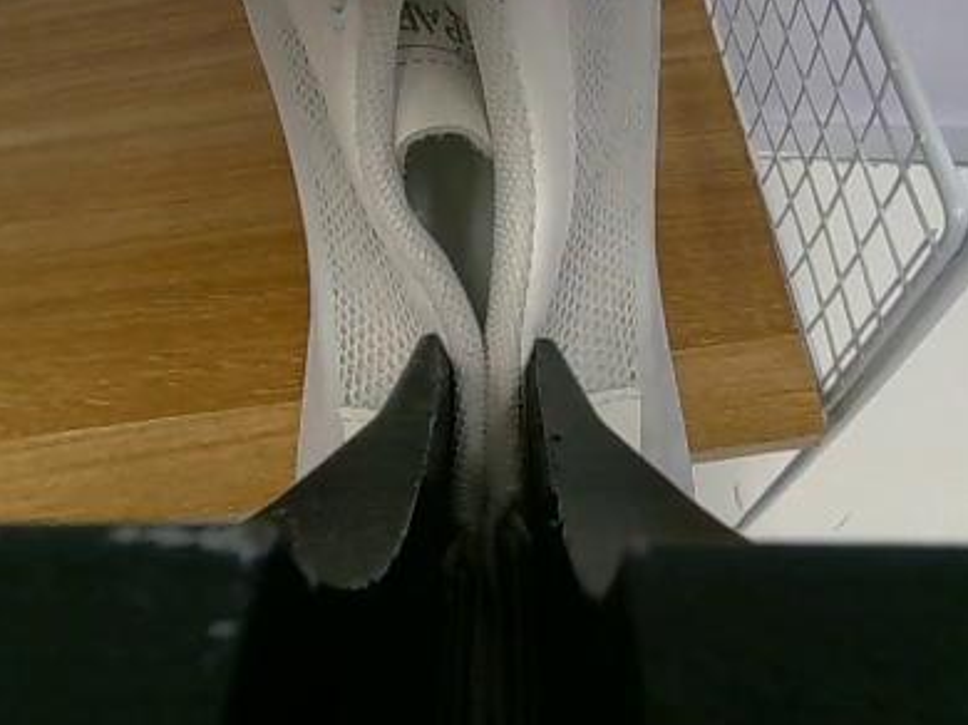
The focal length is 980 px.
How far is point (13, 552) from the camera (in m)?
0.034
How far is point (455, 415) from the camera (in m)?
0.127
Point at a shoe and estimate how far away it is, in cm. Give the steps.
Pixel: (460, 48)
Edge pixels: (301, 199), (653, 156)
Size in pixels = sqrt((653 - 301)**2 + (199 - 156)**2) = 355 px
Real size ~ 5.4 cm
Depth = focal length * real size / size in pixels = 980 * 5.4 / 355 = 14.9 cm
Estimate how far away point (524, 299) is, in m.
0.131
